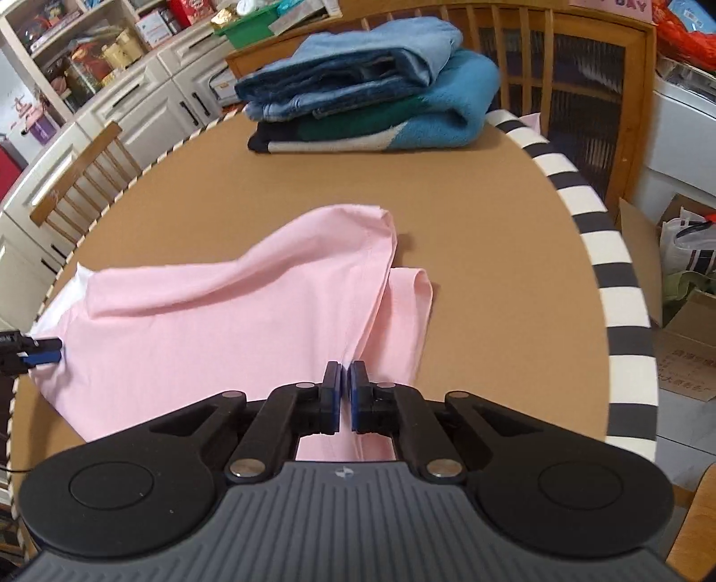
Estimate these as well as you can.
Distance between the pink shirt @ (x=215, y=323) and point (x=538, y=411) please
22.1cm
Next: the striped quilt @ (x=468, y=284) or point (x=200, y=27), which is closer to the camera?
not in this picture
